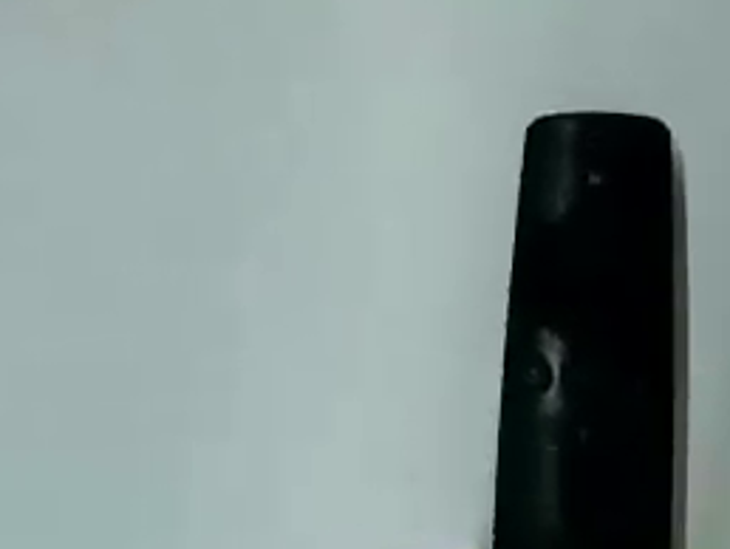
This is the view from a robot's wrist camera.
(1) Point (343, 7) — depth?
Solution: 0.202 metres.
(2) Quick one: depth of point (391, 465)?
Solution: Close to 0.144 metres.
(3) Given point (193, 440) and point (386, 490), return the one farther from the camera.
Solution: Point (193, 440) is deeper.
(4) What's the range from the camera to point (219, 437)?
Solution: Somewhere near 0.164 metres.
